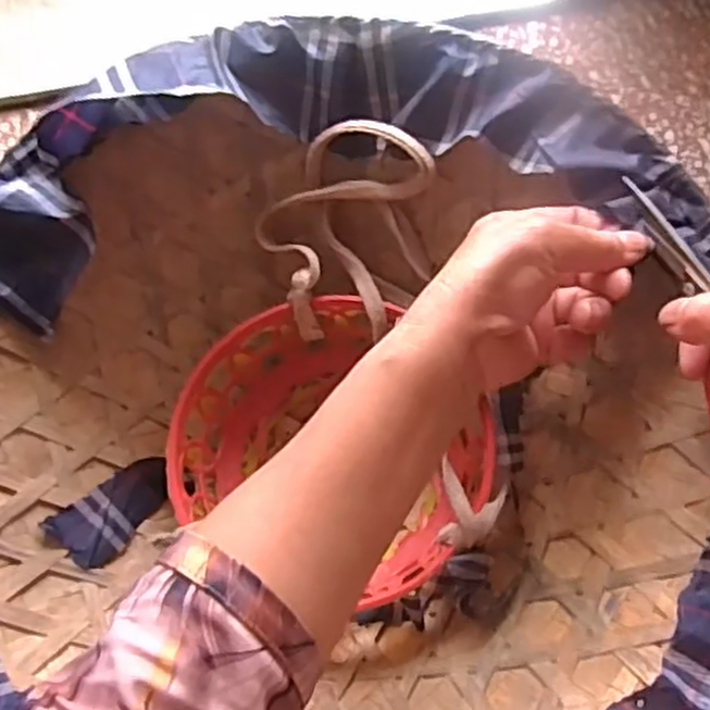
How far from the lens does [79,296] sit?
0.434m

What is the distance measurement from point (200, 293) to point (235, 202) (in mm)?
57

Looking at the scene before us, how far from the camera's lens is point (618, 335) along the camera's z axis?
0.416 meters

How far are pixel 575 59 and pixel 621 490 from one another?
73.2 centimetres

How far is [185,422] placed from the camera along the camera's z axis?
1.462ft

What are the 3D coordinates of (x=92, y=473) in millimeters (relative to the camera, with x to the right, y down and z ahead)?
(-146, 69, 431)

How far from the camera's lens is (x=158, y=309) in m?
0.462

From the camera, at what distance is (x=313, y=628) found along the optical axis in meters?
0.308

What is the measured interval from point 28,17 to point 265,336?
0.787 m

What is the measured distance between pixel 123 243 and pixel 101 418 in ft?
0.324

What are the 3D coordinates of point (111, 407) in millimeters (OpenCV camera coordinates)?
(-139, 33, 445)

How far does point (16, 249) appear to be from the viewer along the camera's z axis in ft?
1.374

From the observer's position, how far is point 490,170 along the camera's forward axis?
17.37 inches

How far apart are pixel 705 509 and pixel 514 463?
0.102 m

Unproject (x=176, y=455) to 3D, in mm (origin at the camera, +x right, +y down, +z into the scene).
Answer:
(-100, 59, 435)

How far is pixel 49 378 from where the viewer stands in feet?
1.417

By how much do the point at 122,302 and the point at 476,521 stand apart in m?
0.234

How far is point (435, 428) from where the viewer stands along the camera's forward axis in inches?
13.25
